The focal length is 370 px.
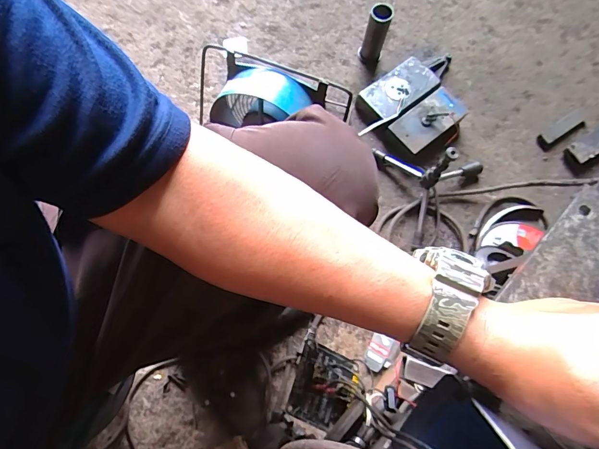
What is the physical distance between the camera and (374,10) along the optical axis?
2.439 ft

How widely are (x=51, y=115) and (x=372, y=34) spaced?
2.480ft

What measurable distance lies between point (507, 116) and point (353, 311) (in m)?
0.787

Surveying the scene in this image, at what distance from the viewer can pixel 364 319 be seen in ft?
0.812

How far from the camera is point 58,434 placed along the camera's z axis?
43.5 cm

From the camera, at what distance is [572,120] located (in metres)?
0.836

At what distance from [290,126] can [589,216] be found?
1.285ft

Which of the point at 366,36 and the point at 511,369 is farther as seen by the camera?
the point at 366,36

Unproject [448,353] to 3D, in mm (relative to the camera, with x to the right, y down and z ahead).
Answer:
(89, 77, 236)

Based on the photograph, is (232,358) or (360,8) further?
(360,8)

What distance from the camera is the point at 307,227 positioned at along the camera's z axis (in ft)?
0.784

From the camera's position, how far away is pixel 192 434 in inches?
26.36

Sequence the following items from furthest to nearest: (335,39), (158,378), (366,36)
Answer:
1. (335,39)
2. (366,36)
3. (158,378)

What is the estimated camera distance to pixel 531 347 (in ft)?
0.727

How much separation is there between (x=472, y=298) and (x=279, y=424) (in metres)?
0.536

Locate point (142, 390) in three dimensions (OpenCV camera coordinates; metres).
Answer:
(-0.287, 0.301, 0.683)

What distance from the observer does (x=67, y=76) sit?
0.177m

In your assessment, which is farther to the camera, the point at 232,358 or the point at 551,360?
the point at 232,358

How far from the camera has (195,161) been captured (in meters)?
0.234

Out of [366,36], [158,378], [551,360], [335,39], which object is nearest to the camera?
[551,360]

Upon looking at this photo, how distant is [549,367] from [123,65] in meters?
0.289

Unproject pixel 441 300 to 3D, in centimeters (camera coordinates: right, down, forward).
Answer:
(8.4, 4.5, 23.3)

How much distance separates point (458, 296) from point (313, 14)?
2.825 ft
